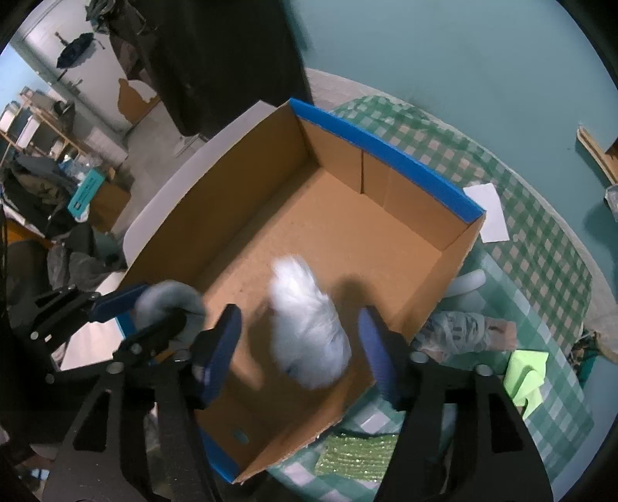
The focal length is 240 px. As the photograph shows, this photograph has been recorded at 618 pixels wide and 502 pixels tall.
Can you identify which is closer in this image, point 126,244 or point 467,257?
point 467,257

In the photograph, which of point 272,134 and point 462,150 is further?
point 462,150

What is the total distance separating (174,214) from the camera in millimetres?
214

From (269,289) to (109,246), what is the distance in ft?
5.260

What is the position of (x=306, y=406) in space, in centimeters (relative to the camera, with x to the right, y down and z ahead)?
(0.8, 17.6, 22.8)

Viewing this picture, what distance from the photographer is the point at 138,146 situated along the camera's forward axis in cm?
171.6

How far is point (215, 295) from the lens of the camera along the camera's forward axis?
291 mm

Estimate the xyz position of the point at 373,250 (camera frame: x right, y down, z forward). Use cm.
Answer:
(8.5, 0.1, 26.6)

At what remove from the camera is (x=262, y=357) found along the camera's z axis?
10.09 inches

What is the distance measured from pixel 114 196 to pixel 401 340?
1988 millimetres

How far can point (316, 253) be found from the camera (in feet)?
0.919

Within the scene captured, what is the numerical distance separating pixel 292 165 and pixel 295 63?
813 millimetres

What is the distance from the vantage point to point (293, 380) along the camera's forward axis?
24.1 centimetres

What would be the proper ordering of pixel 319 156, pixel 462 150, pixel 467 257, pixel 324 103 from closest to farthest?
pixel 467 257 < pixel 319 156 < pixel 462 150 < pixel 324 103

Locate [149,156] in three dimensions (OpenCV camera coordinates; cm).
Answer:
(-123.9, -77.2, 158.6)

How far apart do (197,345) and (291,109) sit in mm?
247

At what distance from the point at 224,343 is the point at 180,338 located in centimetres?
8.1

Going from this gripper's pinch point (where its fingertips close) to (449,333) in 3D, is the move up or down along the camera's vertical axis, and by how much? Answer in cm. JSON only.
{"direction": "down", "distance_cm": 4.0}

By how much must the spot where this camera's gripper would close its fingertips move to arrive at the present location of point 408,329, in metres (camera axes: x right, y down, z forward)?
(0.077, 0.020, 0.022)

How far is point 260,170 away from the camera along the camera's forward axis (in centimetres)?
26.7

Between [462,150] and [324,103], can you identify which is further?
[324,103]

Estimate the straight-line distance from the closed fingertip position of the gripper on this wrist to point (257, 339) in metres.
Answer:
0.159

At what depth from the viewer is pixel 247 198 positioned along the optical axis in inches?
11.14

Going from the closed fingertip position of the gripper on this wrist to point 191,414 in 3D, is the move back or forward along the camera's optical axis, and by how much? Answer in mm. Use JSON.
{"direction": "back", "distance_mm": 72}

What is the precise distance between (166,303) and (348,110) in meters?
0.865

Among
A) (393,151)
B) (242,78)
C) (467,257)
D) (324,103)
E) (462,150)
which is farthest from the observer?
(324,103)

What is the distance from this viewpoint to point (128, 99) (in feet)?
5.501
